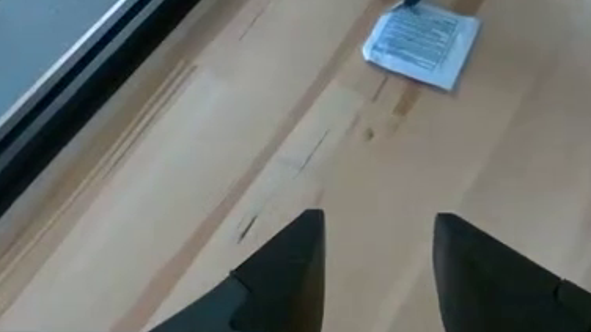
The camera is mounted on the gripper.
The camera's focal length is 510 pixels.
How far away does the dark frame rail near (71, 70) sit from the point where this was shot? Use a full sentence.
Seen from the camera, the dark frame rail near (71, 70) lies at a depth of 0.272 meters.
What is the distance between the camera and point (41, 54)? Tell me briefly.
The distance between the lens and point (41, 54) is 1.515 meters.
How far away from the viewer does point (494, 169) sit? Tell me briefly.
From the lens, point (494, 169) is about 0.230 meters away.
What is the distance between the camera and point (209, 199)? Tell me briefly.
The camera's distance to point (209, 199) comes out to 0.247 meters.
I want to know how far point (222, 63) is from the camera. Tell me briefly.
The depth of point (222, 63) is 0.279 meters.
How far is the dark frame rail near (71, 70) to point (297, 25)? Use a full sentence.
Going straight from the dark frame rail near (71, 70) to point (297, 25) covers 0.120 meters.
